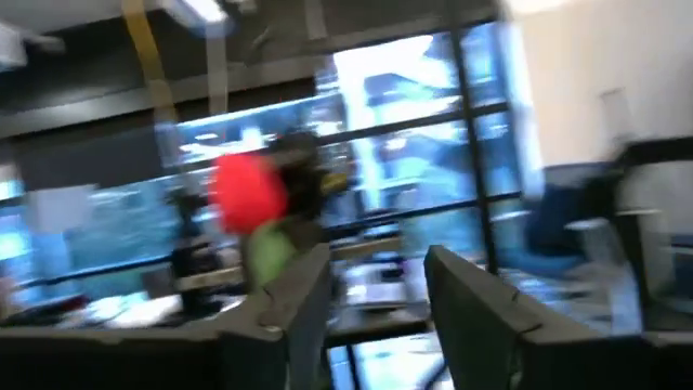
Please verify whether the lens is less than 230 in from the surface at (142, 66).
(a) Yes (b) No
a
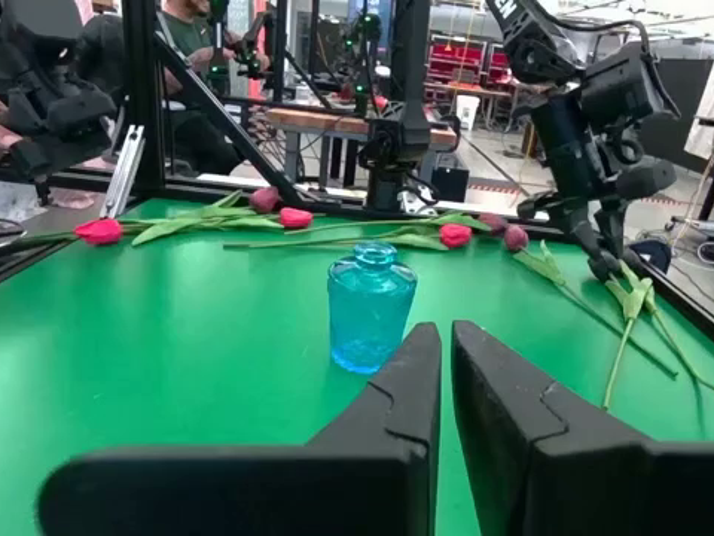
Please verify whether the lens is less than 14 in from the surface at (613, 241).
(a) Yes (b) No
b
